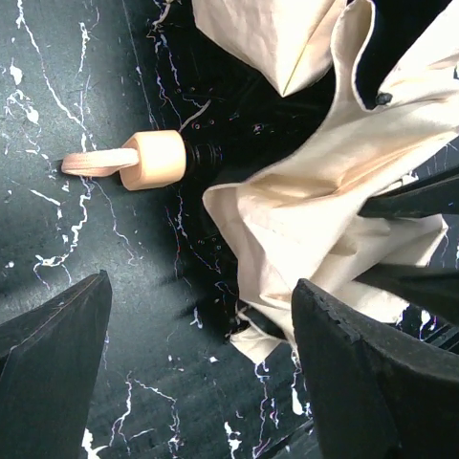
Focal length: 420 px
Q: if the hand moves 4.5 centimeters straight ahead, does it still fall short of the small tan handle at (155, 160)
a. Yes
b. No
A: a
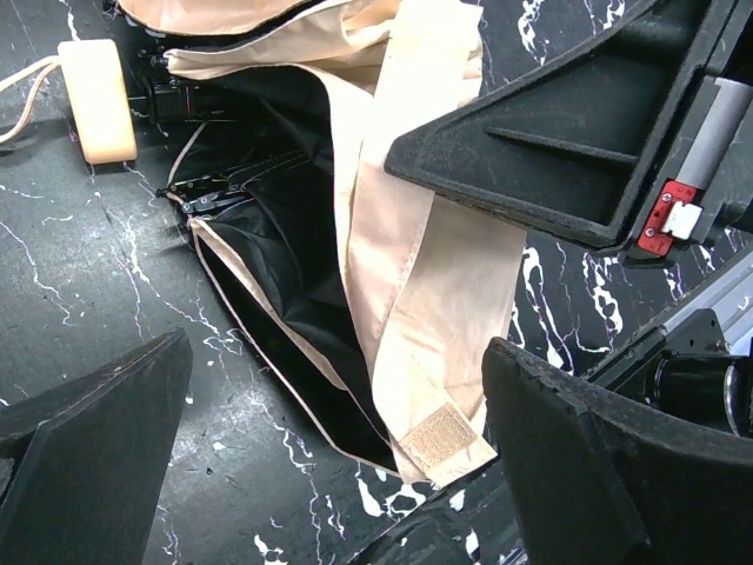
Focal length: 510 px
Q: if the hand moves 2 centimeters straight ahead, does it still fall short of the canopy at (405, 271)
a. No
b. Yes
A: b
